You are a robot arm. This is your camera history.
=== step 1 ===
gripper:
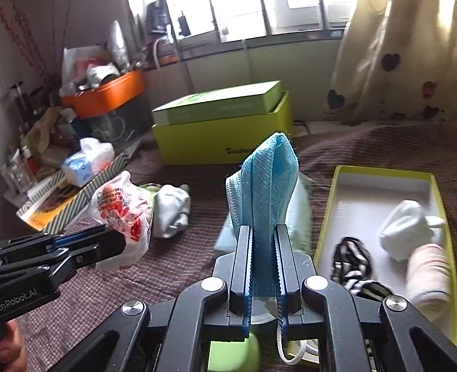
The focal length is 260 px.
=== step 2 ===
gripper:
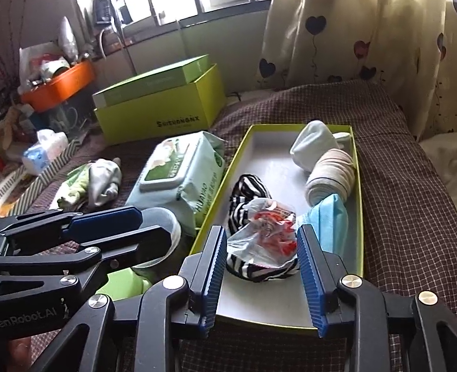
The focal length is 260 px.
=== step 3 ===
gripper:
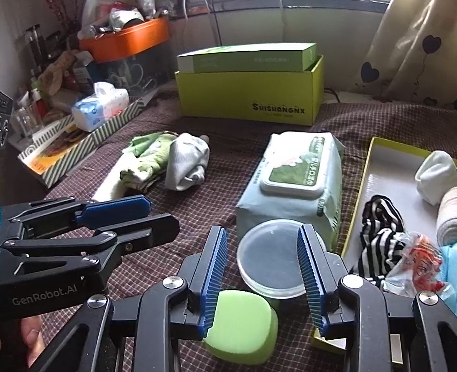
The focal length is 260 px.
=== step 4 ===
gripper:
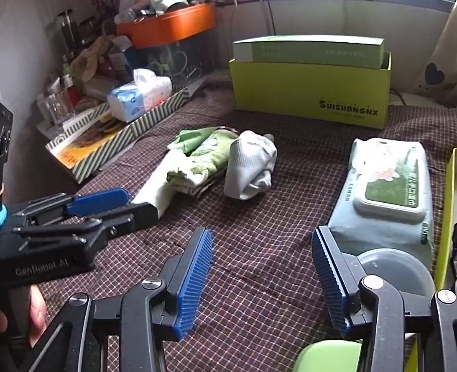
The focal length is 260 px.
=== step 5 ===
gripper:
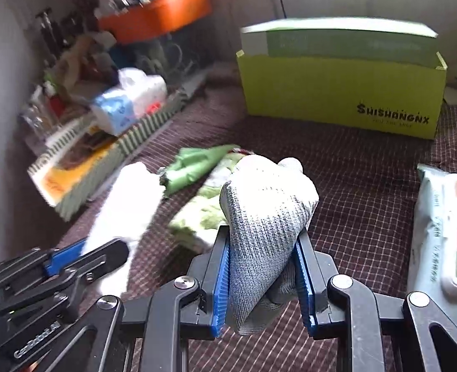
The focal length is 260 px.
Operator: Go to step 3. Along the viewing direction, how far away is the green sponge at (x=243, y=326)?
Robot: 6.2 inches
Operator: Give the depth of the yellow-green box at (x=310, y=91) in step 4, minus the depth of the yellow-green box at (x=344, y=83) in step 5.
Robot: 4.1 inches
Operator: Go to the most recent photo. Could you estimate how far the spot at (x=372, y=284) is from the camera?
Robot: 6.7 inches
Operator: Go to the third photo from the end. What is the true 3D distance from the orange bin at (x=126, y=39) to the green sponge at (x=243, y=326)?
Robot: 26.9 inches
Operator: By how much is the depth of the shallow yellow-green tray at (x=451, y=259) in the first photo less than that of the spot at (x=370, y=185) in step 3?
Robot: 4.1 inches
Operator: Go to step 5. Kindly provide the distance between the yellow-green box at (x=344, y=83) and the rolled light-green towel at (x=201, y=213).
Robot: 8.5 inches
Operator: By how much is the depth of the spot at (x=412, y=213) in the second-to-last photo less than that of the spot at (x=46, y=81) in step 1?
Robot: 25.0 inches
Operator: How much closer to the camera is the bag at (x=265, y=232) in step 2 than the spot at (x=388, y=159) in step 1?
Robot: 6.0 inches
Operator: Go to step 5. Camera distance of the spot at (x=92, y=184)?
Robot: 14.4 inches
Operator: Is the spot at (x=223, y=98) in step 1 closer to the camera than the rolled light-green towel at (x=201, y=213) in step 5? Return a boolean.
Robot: false
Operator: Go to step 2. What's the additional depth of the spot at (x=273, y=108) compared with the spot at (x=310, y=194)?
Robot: 6.8 inches
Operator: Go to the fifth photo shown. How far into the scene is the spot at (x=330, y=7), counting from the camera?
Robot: 14.9 inches
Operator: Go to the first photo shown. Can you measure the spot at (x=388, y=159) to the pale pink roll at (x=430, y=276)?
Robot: 10.1 inches
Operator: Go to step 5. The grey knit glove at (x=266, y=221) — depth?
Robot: 4.1 inches
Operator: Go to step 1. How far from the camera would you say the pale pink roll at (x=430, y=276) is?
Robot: 6.7 inches
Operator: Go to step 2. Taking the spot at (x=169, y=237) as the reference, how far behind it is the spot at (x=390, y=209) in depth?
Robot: 4.0 inches
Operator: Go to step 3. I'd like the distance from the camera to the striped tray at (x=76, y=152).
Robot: 18.9 inches
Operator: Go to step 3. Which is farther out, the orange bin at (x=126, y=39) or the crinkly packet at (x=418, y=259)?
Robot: the orange bin
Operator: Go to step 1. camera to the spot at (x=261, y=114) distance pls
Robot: 16.7 inches
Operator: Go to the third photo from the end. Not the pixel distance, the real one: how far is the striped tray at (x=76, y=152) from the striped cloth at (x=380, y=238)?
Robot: 21.9 inches
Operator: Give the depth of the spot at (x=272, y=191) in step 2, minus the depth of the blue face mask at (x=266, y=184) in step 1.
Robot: 8.0 inches
